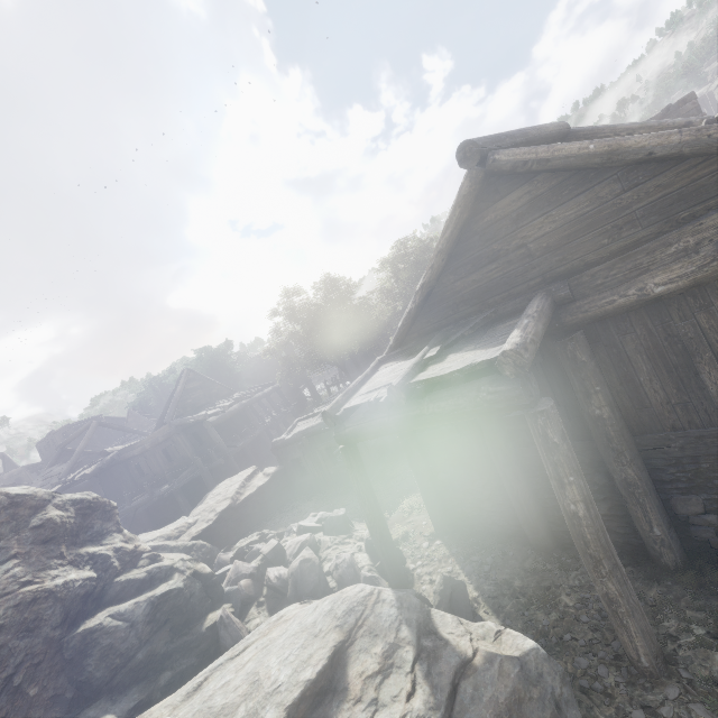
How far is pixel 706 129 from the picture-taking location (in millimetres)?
4488

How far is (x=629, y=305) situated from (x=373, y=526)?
658 centimetres

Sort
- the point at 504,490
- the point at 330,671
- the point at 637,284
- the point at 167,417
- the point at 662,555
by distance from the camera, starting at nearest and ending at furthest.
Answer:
the point at 330,671 < the point at 637,284 < the point at 662,555 < the point at 504,490 < the point at 167,417

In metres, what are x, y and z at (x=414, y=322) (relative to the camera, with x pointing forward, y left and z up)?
(8.52, -1.32, 0.87)

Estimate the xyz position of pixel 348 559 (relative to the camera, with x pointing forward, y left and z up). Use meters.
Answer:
(8.66, 0.26, -4.83)

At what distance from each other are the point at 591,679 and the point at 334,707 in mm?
3583

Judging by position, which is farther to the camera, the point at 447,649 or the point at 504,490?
the point at 504,490

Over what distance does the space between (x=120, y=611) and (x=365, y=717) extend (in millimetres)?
5602

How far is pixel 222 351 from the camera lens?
42.2 meters

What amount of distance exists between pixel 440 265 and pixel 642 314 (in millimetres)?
3484

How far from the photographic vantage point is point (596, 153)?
16.8 ft

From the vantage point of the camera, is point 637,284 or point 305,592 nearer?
point 637,284

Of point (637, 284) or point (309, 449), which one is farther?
point (309, 449)

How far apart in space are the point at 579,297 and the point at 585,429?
2.42 metres

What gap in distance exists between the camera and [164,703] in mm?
5914

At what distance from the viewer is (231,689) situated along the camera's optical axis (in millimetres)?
5305

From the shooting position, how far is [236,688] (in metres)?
5.27

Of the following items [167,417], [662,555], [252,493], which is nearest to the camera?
[662,555]

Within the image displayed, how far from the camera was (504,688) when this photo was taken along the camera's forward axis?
439 centimetres

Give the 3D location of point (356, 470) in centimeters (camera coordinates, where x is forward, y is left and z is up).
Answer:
(812, 6, -252)

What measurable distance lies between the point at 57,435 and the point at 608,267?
71204mm

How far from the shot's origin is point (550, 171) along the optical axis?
562cm

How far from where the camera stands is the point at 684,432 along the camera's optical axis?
18.3 feet
